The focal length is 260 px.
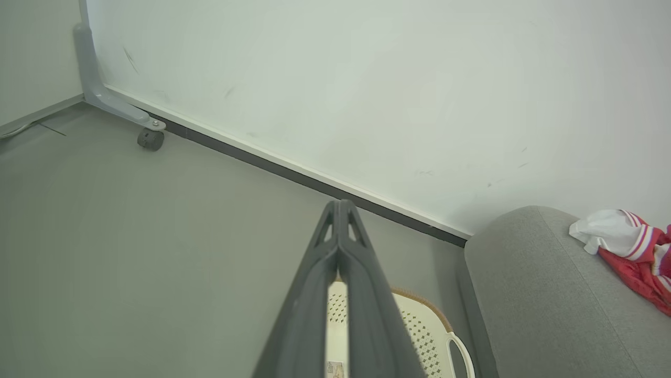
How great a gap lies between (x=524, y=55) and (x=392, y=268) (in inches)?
23.37

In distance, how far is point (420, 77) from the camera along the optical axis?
0.583 m

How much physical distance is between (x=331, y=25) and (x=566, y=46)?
500 millimetres

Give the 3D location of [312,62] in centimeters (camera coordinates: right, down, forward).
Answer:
(-5.8, -32.2, 58.8)

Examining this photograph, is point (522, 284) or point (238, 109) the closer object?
point (522, 284)

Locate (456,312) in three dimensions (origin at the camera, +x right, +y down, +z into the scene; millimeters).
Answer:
(328, 306, 692)

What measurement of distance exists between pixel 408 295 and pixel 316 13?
0.611m

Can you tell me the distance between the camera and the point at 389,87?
604 mm

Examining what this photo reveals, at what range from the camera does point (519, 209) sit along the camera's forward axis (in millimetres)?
635

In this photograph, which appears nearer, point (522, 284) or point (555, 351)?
point (555, 351)

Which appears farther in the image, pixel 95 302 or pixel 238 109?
pixel 238 109

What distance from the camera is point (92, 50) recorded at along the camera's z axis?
0.549m

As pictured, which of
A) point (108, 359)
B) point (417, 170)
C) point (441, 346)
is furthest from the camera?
point (417, 170)

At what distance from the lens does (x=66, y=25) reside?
0.483 meters

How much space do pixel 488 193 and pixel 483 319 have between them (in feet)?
1.190

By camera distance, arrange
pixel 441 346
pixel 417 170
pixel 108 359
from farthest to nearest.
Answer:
pixel 417 170 > pixel 441 346 > pixel 108 359

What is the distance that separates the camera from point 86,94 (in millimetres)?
585

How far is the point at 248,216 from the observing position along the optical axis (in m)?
0.658

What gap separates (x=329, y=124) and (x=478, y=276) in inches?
21.47

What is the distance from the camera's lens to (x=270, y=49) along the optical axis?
22.73 inches

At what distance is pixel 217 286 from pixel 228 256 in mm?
73

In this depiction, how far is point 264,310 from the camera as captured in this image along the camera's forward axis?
1.689 ft

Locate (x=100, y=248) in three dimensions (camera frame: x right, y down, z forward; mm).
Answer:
(-451, 91, 465)
